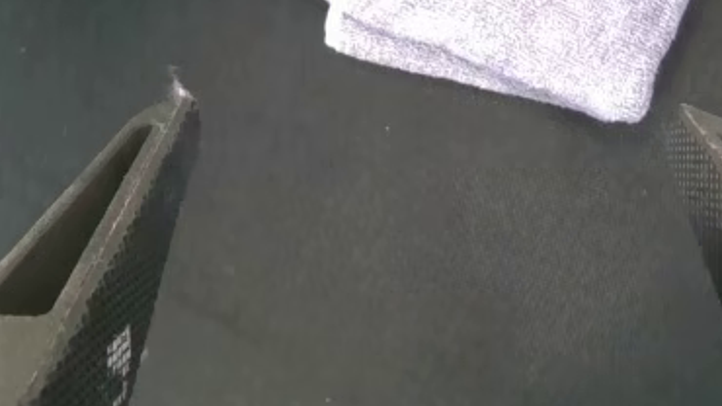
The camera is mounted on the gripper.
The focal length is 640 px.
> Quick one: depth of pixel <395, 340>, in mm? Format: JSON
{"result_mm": 303}
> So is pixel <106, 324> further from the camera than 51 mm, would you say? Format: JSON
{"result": true}
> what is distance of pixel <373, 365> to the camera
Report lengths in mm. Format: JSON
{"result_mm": 307}
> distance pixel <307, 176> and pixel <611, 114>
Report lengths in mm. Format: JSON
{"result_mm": 138}
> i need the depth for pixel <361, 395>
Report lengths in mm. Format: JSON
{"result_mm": 309}
